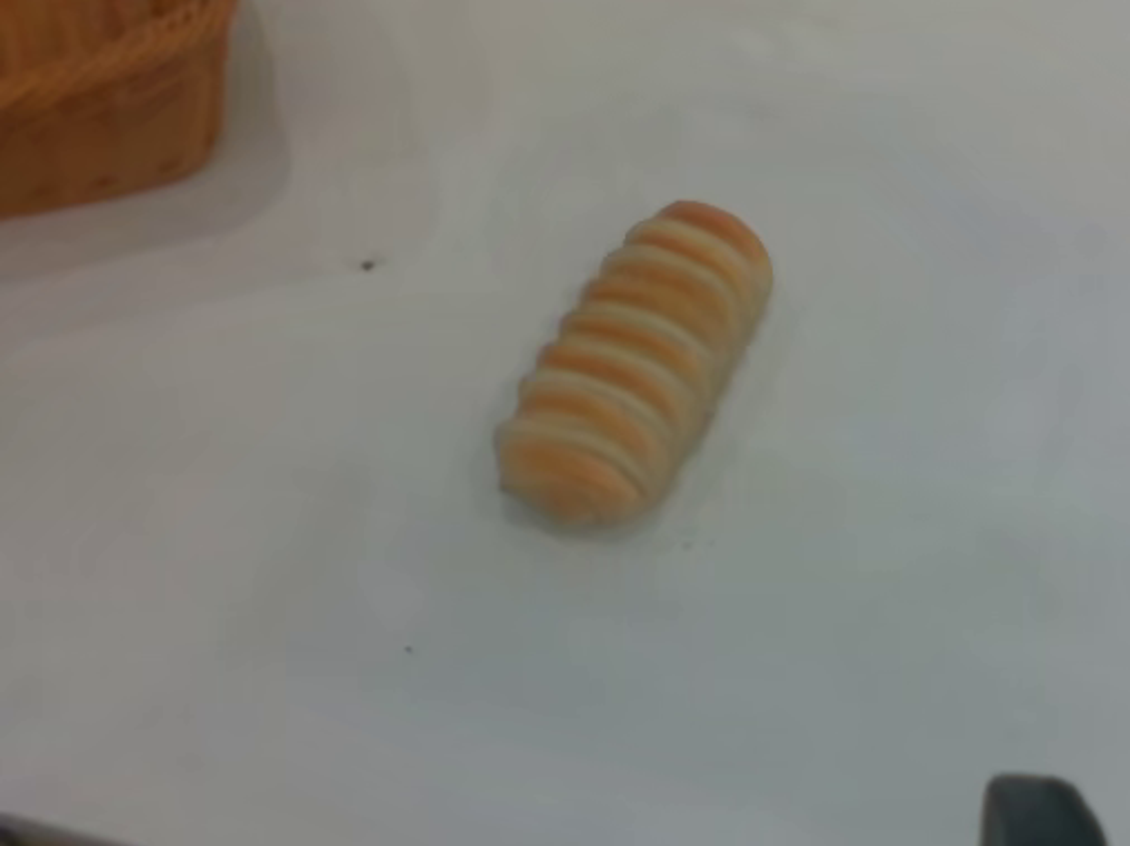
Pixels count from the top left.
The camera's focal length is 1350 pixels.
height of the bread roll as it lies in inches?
1.7 inches
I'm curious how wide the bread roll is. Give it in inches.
2.5 inches
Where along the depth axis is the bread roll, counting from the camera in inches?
18.3 inches
